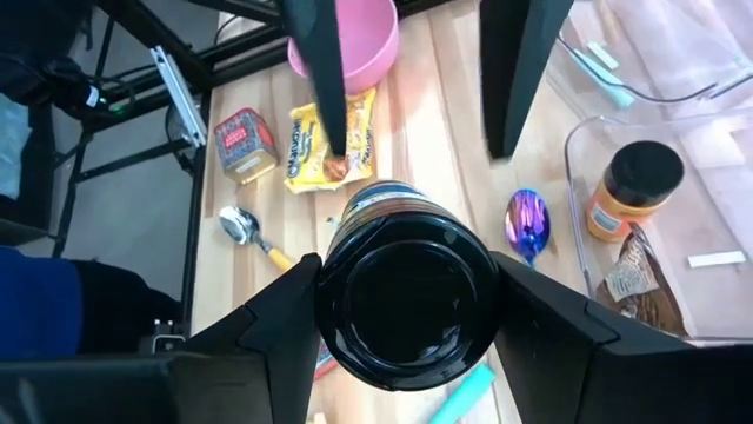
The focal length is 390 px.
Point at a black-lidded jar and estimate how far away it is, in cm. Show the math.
Position in the image: (408, 286)
Edges: (375, 386), (443, 210)
Span in the image = √((443 - 375)² + (386 - 210)²) = 189 px
True span ≈ 4.4 cm
Distance = focal length × true span / span in the image = 390 × 4.4 / 189 = 9.1 cm
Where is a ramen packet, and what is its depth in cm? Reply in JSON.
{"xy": [320, 171], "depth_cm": 46.0}
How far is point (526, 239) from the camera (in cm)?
36.9
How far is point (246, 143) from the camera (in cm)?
51.2
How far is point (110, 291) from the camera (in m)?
0.688
